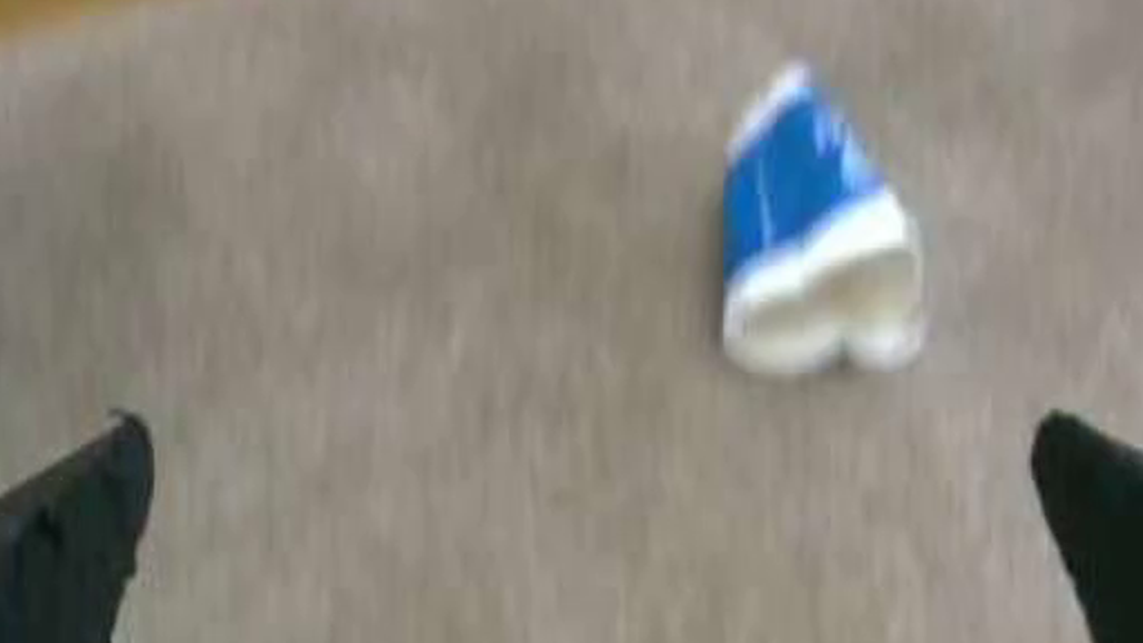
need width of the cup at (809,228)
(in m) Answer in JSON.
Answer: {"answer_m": 0.099}
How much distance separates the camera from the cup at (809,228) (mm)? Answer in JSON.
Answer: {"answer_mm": 524}
